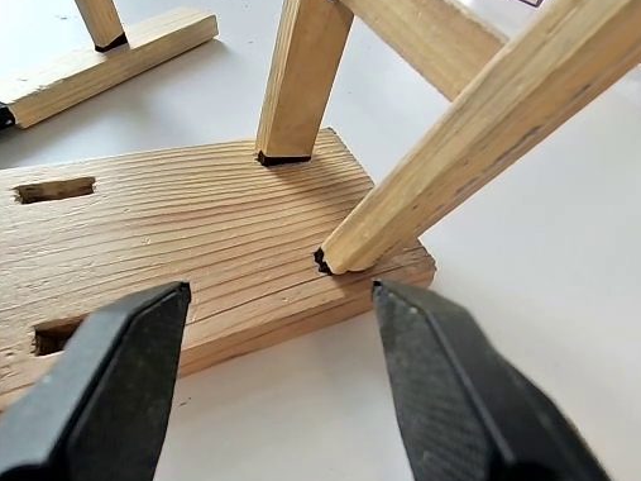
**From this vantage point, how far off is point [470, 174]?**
Approximately 0.128 meters

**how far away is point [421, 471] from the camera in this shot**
Approximately 0.072 meters

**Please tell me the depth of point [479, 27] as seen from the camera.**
Approximately 0.140 meters

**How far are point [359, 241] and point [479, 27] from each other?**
Approximately 0.085 meters

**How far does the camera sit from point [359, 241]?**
Approximately 0.161 meters

